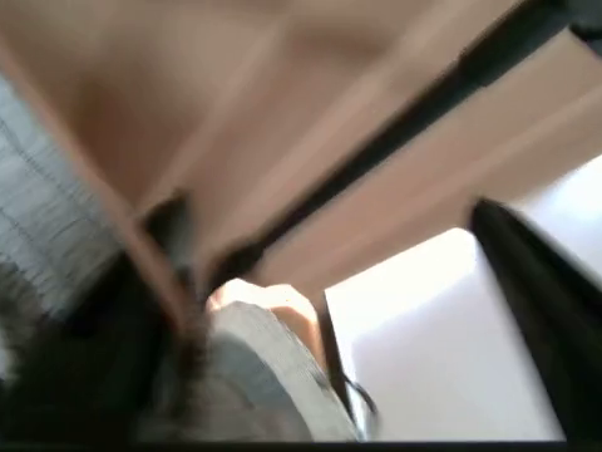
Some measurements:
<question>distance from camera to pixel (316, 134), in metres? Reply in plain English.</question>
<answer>Pixel (316, 134) appears at a camera distance of 0.565 m.</answer>
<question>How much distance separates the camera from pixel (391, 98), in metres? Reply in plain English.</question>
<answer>The range from the camera to pixel (391, 98) is 0.532 m.</answer>
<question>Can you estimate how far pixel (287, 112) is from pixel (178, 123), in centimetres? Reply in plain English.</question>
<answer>The 3D distance between pixel (178, 123) and pixel (287, 112) comes to 13.3 cm.</answer>
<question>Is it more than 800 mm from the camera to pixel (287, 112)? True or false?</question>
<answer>False</answer>
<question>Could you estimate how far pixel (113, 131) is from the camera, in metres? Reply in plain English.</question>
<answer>In camera coordinates, pixel (113, 131) has a depth of 0.478 m.</answer>
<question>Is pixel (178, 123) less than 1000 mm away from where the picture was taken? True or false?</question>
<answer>True</answer>
